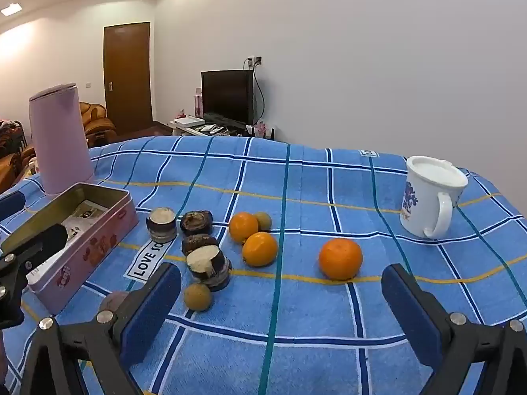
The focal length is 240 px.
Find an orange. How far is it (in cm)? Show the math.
Location: (340, 255)
Edge pixels: (318, 259), (362, 259)
Apparent size = 362 − 318 = 44 px
Actual size ≈ 4.6 cm
Depth = focal length × actual size / apparent size = 240 × 4.6 / 44 = 25.1 cm
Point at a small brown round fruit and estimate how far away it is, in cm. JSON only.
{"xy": [197, 296], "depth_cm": 19.6}
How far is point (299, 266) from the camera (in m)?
0.262
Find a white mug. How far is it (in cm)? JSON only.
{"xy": [434, 185], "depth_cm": 26.7}
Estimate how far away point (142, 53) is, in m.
3.262
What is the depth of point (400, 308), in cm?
8.3
